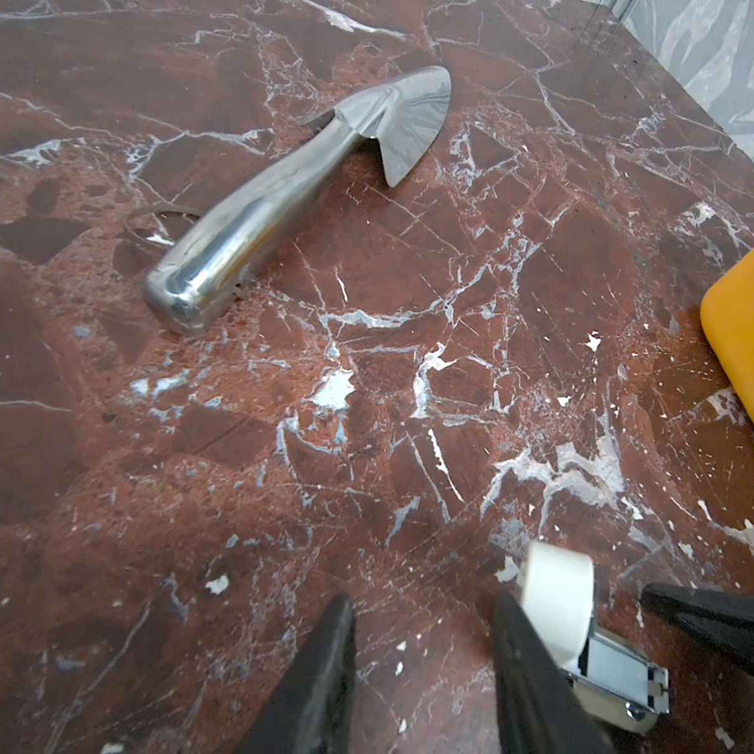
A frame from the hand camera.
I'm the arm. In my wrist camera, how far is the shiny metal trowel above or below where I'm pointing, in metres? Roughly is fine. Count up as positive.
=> +0.10
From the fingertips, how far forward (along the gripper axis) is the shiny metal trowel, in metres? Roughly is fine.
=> 0.22
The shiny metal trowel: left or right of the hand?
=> left
